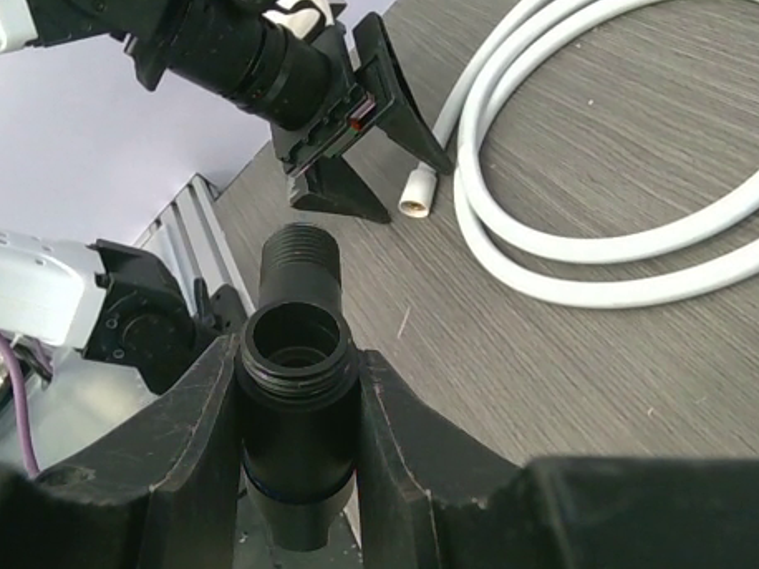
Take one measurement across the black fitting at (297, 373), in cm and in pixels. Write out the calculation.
Real size ≈ 7.6 cm
Edges: (291, 226), (306, 549)
Size in pixels = √((306 - 291)² + (549 - 226)²) = 323 px
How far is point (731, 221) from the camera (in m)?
0.310
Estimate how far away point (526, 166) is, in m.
0.428
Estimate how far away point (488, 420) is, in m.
0.364
